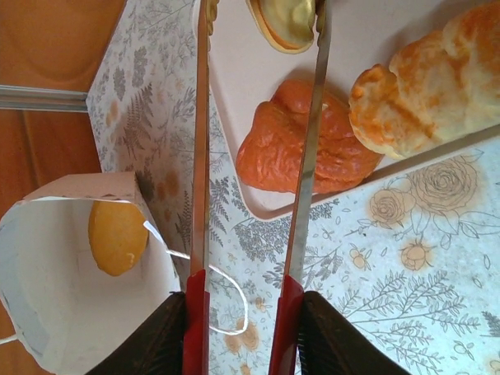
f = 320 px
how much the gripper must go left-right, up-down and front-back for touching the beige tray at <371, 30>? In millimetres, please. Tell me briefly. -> Move the gripper 93 millimeters to the right, 78 millimeters up and 187 millimeters forward.
